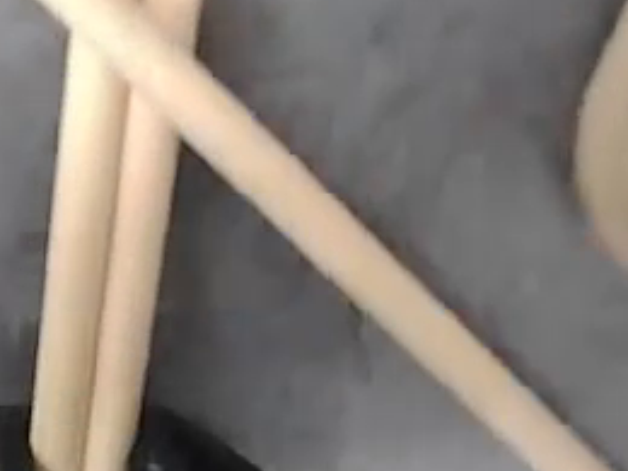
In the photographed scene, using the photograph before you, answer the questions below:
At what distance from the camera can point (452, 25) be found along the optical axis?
0.338ft

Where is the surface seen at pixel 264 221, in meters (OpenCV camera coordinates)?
(-0.005, -0.001, 0.109)

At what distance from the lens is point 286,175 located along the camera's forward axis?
0.339ft

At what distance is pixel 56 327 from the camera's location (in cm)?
10.7

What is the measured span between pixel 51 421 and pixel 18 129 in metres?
0.030

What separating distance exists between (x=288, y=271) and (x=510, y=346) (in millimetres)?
25

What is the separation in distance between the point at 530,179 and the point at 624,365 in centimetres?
2.5

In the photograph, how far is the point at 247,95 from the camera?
0.103 m

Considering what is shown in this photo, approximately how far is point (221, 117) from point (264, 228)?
1.4 centimetres

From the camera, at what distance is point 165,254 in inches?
4.30

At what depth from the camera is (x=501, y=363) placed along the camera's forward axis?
0.118 metres

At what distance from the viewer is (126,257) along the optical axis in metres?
0.105

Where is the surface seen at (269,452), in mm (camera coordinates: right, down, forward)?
(-5, 24, 121)

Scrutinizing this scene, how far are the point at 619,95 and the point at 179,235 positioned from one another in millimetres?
43

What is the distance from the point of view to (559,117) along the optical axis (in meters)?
0.108

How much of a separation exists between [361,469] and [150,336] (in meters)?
0.030

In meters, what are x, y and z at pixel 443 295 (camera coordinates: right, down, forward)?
(0.013, 0.006, 0.115)

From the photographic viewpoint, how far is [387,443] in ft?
0.400
